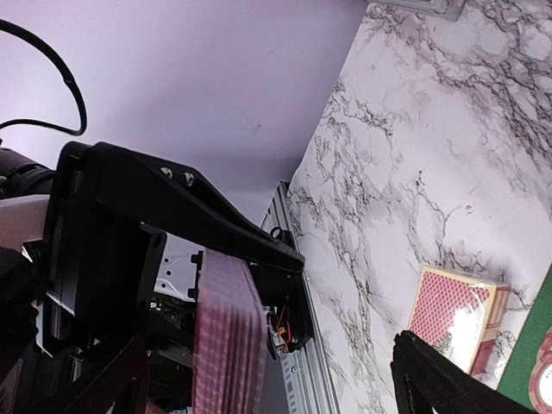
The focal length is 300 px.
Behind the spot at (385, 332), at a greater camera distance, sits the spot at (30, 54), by 10.8 cm.
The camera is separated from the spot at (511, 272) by 13.7 cm.
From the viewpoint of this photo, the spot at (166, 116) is 47.4 cm away.
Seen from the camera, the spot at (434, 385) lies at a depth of 6.4 cm.
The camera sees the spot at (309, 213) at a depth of 44.2 cm.
